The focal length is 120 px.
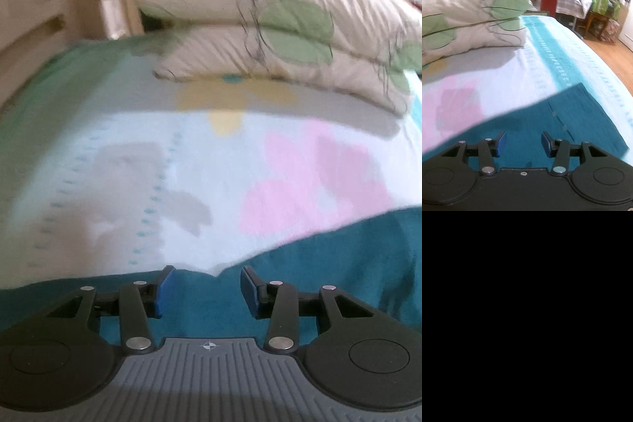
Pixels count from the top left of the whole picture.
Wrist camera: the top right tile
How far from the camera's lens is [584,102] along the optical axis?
0.790ft

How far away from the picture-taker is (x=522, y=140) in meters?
0.195

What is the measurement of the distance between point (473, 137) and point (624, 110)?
35.6 centimetres

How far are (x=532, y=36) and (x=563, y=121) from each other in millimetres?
356

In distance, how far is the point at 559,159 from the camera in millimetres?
67

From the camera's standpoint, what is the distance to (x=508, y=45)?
0.363 metres

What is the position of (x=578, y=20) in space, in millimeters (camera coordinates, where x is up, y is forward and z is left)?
(1043, 1113, -636)

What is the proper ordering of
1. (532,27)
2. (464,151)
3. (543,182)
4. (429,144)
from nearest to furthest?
(543,182)
(464,151)
(429,144)
(532,27)

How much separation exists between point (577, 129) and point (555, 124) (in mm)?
42

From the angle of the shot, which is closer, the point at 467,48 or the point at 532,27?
the point at 467,48

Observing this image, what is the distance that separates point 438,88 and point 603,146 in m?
0.416

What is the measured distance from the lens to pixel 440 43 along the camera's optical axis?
277 millimetres

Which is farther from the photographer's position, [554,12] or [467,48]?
[554,12]

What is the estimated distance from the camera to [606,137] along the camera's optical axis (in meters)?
0.200

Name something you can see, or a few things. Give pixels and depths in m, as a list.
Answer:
- pants (572, 117): 0.220 m

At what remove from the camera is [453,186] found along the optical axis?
38mm

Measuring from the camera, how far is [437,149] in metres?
0.178

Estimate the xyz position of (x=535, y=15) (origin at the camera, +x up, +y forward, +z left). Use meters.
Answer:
(0.534, 0.574, -0.054)
